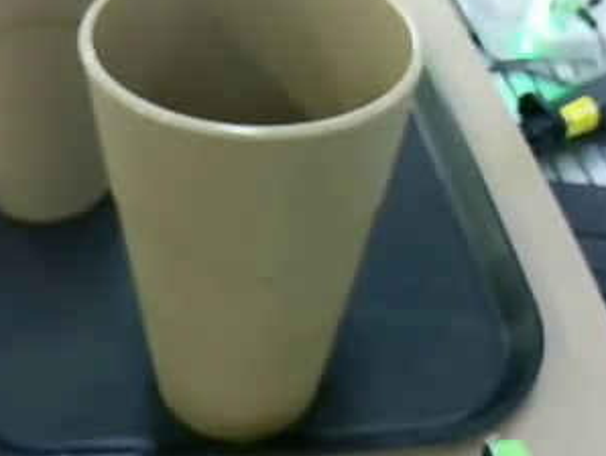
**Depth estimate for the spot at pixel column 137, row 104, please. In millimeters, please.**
Approximately 153 mm.

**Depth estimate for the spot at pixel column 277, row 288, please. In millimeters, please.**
Approximately 193 mm.

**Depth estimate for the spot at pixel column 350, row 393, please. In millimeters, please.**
Approximately 289 mm.

